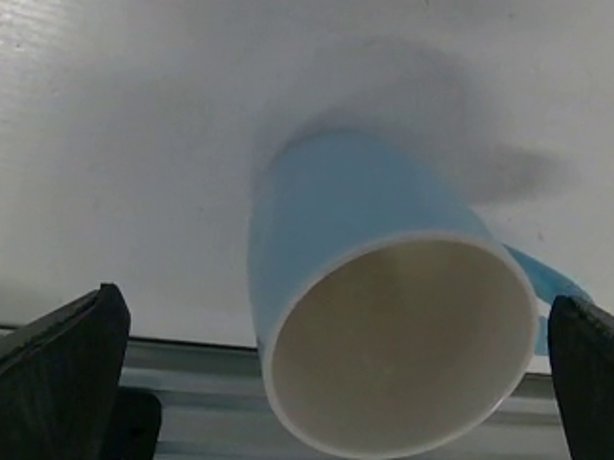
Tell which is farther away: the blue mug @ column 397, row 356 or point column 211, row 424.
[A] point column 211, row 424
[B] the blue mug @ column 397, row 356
A
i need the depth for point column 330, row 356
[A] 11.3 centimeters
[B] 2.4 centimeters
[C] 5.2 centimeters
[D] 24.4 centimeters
D
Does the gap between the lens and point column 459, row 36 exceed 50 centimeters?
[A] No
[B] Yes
A
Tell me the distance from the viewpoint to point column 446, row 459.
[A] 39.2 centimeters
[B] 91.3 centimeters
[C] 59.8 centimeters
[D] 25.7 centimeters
A
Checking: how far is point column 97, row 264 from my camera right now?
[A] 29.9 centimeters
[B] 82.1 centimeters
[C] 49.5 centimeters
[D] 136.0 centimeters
A
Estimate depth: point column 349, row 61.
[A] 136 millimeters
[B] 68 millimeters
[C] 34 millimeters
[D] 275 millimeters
D
